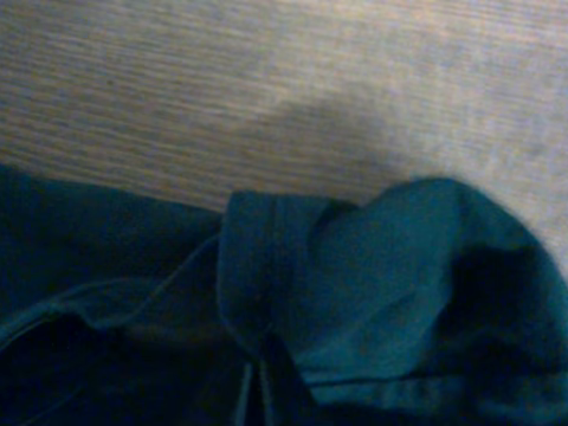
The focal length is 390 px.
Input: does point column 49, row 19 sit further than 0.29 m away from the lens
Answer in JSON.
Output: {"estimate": false}
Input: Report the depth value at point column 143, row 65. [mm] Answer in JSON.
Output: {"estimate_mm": 120}
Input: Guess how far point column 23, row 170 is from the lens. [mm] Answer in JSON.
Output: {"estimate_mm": 115}
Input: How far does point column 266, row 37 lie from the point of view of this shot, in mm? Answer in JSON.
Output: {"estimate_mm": 124}
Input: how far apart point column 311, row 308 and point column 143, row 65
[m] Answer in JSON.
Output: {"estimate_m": 0.092}
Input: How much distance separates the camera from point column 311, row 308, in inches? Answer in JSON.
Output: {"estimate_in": 4.2}
